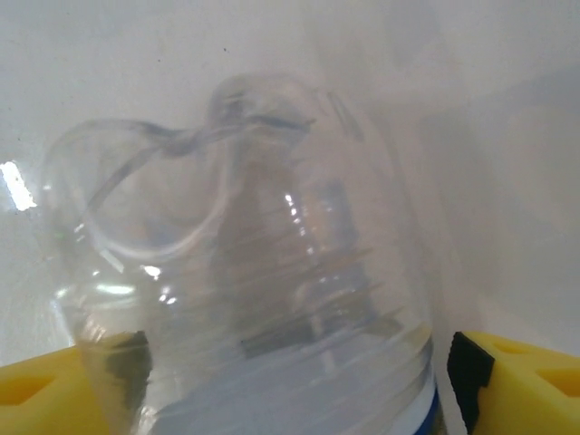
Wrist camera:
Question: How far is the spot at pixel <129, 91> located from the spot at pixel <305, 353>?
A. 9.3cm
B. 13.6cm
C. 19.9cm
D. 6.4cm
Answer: A

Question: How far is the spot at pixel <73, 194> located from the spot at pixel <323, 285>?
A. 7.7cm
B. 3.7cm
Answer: A

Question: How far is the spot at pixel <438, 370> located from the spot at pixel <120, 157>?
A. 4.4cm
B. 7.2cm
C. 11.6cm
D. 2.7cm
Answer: C

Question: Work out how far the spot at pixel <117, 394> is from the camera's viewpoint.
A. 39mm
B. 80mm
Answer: B

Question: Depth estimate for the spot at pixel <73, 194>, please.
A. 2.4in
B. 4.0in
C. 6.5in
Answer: B

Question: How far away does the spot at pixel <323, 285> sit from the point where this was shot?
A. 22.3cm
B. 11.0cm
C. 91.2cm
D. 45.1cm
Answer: B

